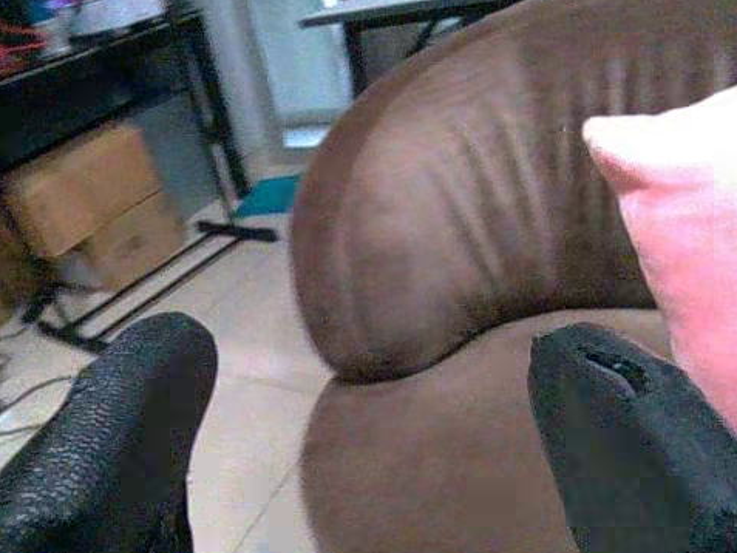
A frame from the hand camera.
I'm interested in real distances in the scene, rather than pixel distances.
- line length pixel (555, 209) to pixel (526, 156): 7.3cm.
- pixel (736, 365) depth value: 38.8cm.
- dist pixel (736, 365) to pixel (482, 499): 25.1cm.
- pixel (611, 403) → pixel (697, 139) length: 36.9cm.
- closer: pixel (611, 403) or pixel (484, 499): Pixel (611, 403).
- pixel (555, 209) camera distance: 77.7cm.
